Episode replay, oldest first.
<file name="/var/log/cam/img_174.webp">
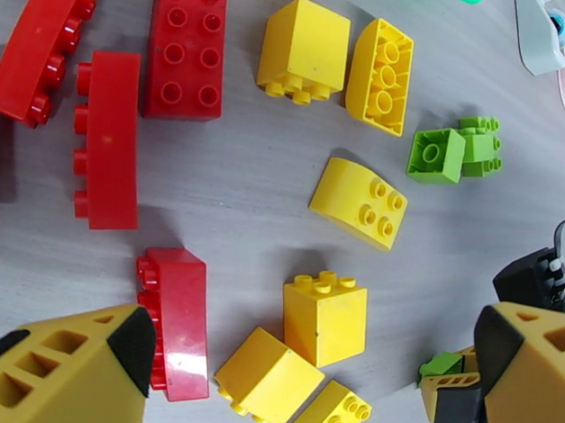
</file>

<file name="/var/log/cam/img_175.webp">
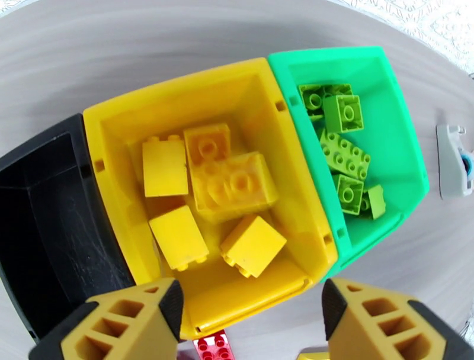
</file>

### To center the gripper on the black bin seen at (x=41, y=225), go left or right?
Left

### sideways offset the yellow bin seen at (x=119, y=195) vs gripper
7.0 cm to the left

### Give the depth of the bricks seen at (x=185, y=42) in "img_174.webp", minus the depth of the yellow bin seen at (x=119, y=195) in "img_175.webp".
2.9 cm

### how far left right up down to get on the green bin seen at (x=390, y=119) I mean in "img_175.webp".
13.0 cm to the right / 4.1 cm up

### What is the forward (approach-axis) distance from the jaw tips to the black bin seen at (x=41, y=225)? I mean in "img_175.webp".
6.7 cm

